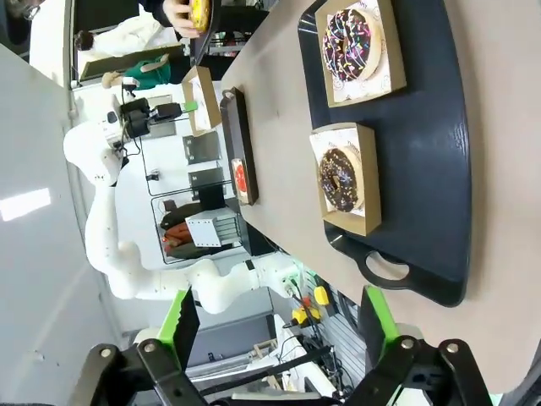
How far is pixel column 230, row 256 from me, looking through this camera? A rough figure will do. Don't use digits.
four hundred forty-eight centimetres
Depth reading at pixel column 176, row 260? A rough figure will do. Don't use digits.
four hundred twenty-eight centimetres
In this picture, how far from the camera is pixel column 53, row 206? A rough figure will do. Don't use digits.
two hundred seventy-seven centimetres
